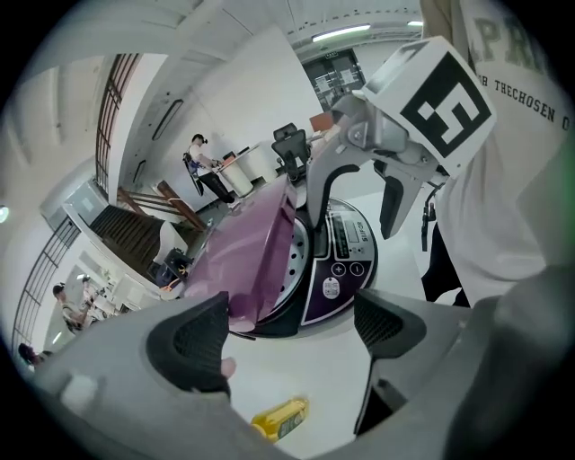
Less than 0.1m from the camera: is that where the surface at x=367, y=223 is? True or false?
false
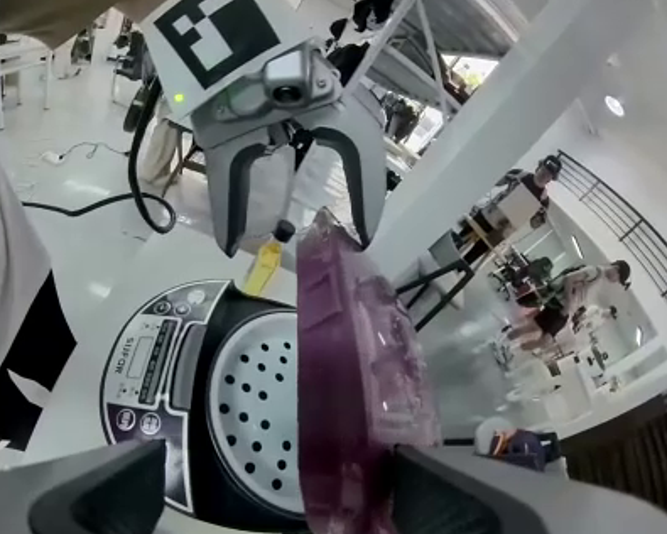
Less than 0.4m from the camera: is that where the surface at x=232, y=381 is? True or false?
true
